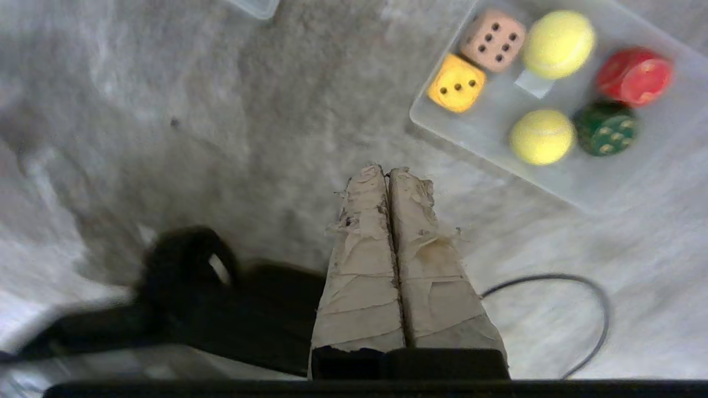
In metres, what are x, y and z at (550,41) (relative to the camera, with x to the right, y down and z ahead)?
(0.189, -0.154, 0.341)

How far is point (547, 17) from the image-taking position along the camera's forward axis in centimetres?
34.1

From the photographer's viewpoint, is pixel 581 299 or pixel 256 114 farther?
pixel 581 299

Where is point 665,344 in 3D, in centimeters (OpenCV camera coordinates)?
(52.9, 24.4, 60.2)

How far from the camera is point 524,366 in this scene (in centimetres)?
64.6

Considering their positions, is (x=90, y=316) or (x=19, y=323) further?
(x=19, y=323)

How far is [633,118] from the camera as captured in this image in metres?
0.377

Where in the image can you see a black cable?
[606, 313]

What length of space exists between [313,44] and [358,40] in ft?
0.173

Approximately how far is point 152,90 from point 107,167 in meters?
0.146

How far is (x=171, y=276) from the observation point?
429 millimetres

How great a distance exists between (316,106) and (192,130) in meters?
0.171

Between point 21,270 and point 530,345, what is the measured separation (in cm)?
89.8

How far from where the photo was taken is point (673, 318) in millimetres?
575

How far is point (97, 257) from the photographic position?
1.943 feet

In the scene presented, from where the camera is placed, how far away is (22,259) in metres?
0.606

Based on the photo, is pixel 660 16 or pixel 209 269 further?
pixel 209 269

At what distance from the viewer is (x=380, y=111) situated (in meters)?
0.442
